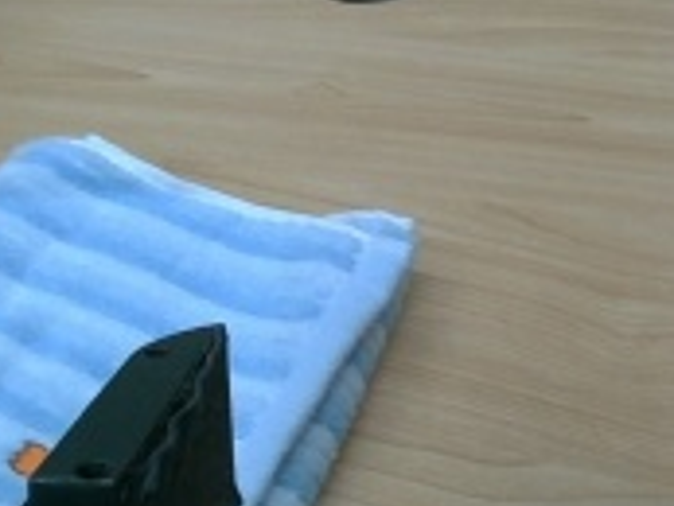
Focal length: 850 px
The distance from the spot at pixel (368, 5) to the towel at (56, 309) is 22.0 centimetres.
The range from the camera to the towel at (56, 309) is 22.9 centimetres.
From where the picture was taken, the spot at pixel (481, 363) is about 22.3 centimetres away.
